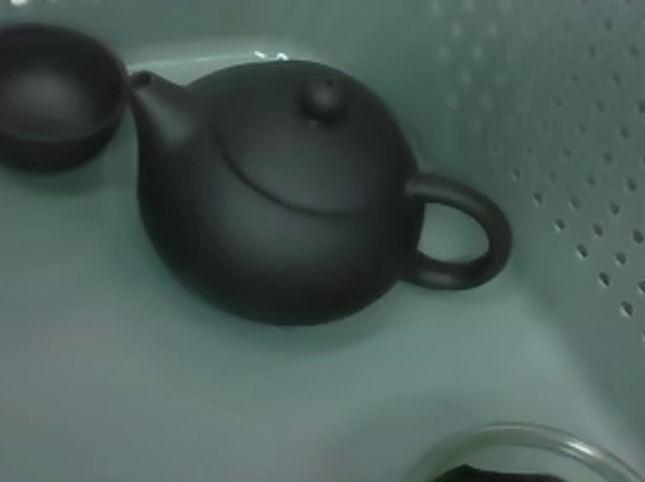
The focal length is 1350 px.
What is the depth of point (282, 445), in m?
0.358
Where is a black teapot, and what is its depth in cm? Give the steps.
Location: (282, 190)
Opposite edges: (141, 204), (455, 181)
Size in pixels = √((455 − 141)² + (204 − 181)²) = 315 px
Physical size ≈ 9.1 cm
Depth = focal length × physical size ÷ size in pixels = 1350 × 9.1 ÷ 315 = 39.0 cm
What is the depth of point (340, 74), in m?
0.384
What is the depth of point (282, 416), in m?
0.364
